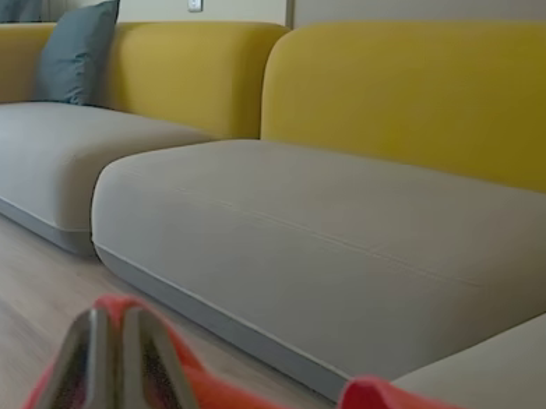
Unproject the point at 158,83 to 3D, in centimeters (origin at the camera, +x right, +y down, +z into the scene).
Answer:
(-39.7, -41.9, 233.6)

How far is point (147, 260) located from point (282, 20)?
1111mm

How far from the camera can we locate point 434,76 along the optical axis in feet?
5.305

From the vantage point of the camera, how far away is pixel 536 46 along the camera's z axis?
146.7 centimetres

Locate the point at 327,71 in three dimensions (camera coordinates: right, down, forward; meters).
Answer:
(0.128, -0.339, 1.829)

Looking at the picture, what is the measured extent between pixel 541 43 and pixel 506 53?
0.068 m

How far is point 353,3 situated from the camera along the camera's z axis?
2.074 metres

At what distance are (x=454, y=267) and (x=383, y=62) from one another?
0.801 metres

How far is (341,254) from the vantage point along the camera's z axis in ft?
3.778

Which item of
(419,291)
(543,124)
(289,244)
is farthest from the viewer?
(543,124)

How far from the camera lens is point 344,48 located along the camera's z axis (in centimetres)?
181.0

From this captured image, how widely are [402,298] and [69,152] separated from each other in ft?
3.642

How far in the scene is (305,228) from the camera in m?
1.218

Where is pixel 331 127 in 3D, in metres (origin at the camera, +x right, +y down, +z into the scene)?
(0.139, -0.196, 1.827)

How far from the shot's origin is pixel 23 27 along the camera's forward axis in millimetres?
2652

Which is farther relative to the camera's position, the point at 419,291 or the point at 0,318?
the point at 0,318

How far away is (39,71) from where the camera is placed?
2.705m

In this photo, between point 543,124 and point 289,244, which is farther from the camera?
point 543,124

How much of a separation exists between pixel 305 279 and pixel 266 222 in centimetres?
14.0

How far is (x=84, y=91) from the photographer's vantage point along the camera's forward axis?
2.506 metres

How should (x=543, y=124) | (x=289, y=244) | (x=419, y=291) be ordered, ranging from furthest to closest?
(x=543, y=124), (x=289, y=244), (x=419, y=291)

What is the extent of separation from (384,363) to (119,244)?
79.5cm
